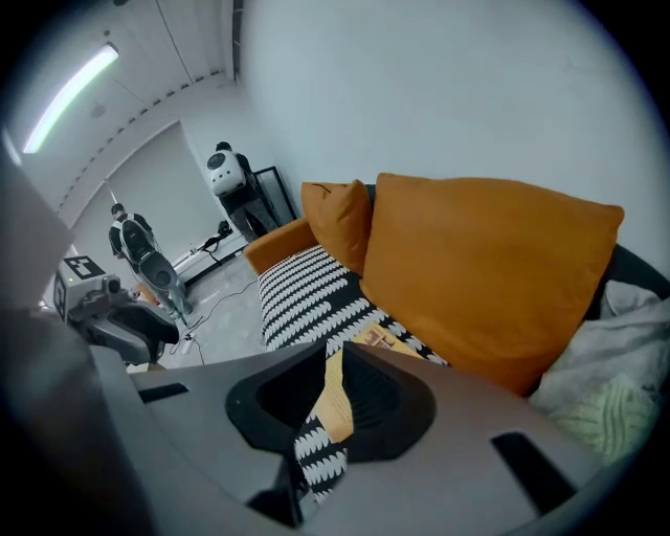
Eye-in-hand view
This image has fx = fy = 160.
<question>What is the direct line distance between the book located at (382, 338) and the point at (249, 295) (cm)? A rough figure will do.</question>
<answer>141</answer>
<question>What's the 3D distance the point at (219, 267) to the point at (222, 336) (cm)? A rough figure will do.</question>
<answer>174</answer>
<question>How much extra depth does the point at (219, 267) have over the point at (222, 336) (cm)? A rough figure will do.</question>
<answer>128</answer>
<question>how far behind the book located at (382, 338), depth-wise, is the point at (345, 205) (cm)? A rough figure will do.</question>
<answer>8</answer>
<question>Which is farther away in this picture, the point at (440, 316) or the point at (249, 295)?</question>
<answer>point at (249, 295)</answer>
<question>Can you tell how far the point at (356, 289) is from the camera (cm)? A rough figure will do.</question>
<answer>54</answer>
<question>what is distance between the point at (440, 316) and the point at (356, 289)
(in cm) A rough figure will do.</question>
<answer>31</answer>
